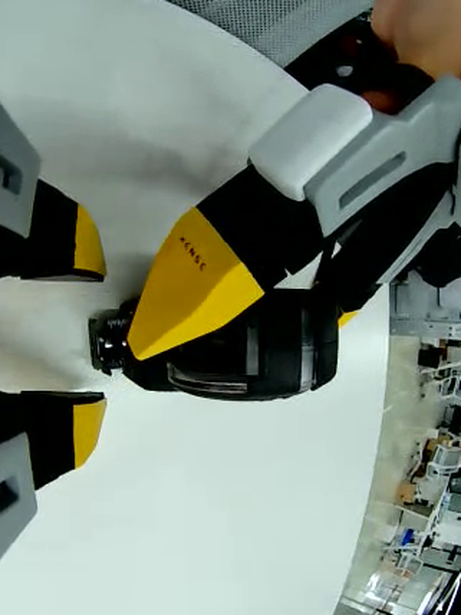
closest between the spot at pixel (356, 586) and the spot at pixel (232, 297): the spot at pixel (232, 297)
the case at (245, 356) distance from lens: 10 cm
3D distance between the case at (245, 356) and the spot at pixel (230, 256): 4 cm
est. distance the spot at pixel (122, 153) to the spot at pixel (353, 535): 57 cm
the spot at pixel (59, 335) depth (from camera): 12 cm
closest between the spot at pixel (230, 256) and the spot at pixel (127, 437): the spot at pixel (230, 256)
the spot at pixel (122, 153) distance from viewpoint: 14 cm
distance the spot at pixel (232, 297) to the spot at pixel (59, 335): 9 cm
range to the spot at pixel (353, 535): 37 cm
